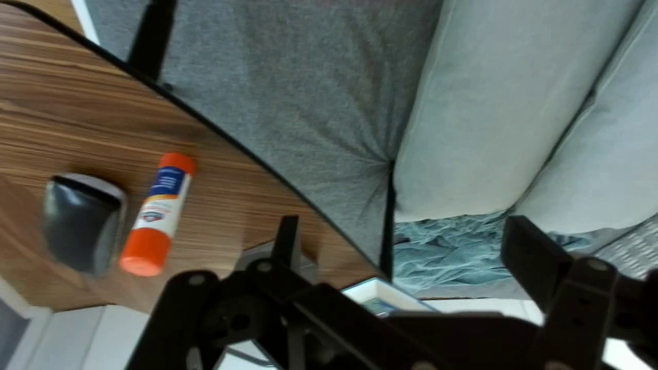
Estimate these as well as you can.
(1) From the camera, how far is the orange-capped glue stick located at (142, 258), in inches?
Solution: ~10.6 inches
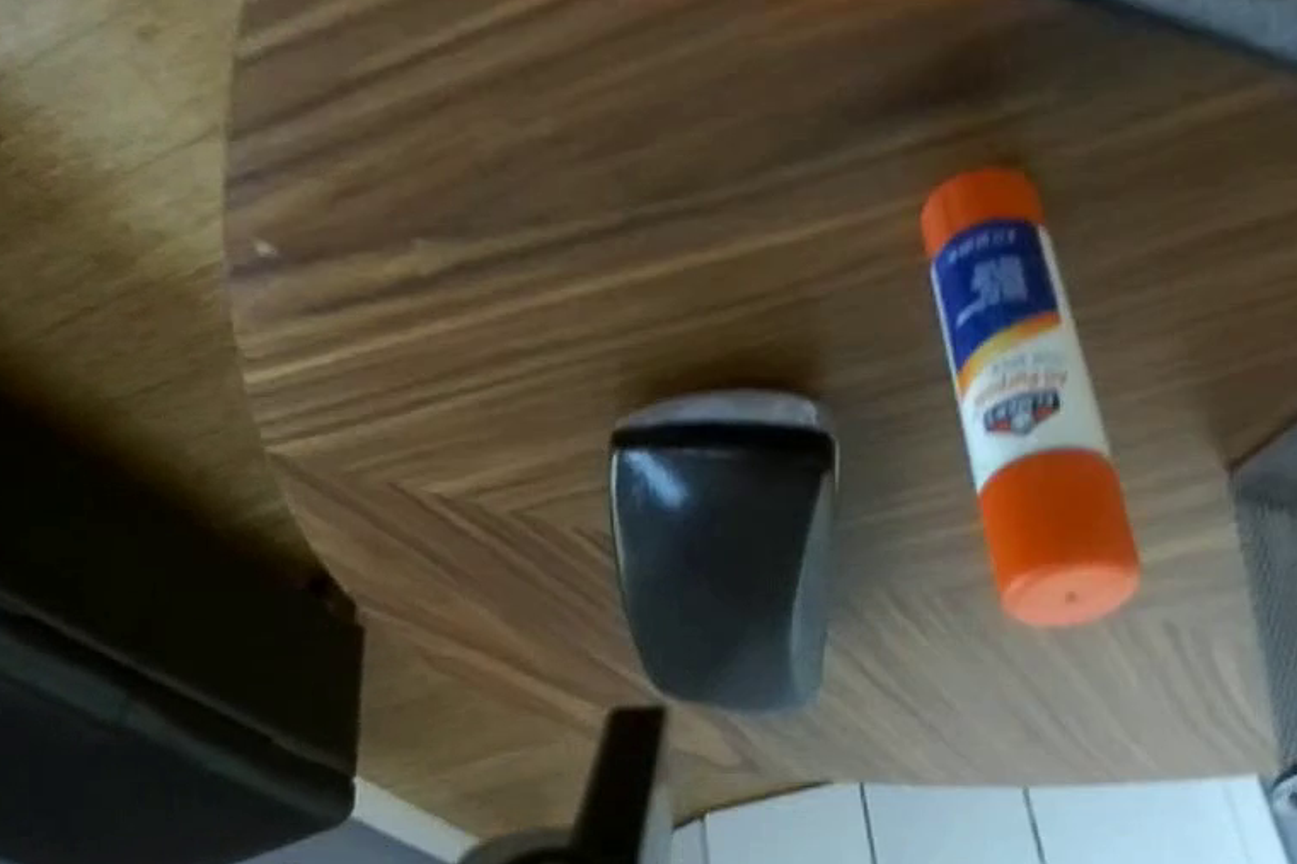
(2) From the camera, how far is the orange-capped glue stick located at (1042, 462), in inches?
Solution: ~9.7 inches
